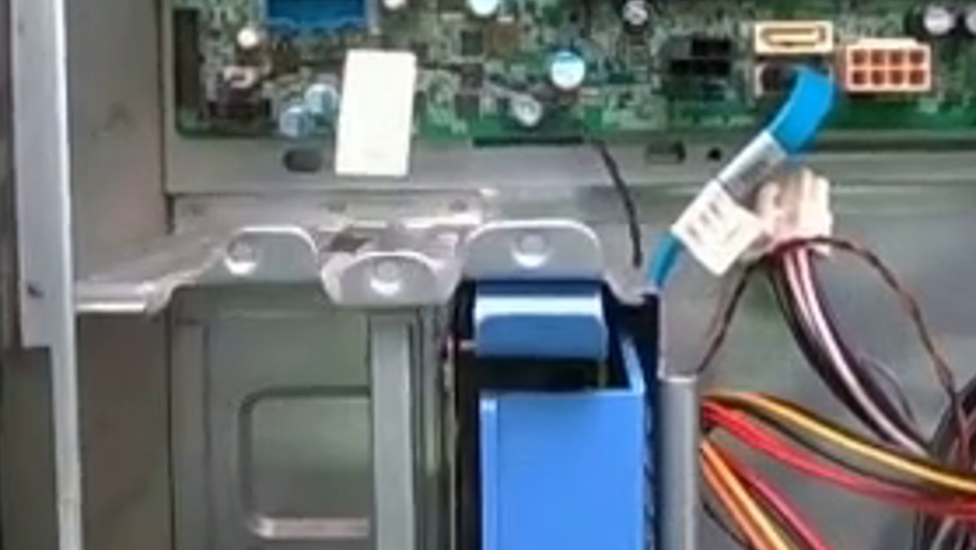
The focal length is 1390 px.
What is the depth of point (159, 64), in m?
0.31
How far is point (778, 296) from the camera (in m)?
0.31
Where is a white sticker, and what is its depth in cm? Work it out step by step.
Location: (376, 78)
Endpoints: (371, 177), (380, 51)
Apparent size = √((380 - 371)² + (177 - 51)²) = 126 px
Physical size ≈ 2.4 cm
Distance = focal length × physical size / apparent size = 1390 × 2.4 / 126 = 26.5 cm
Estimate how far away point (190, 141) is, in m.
0.32
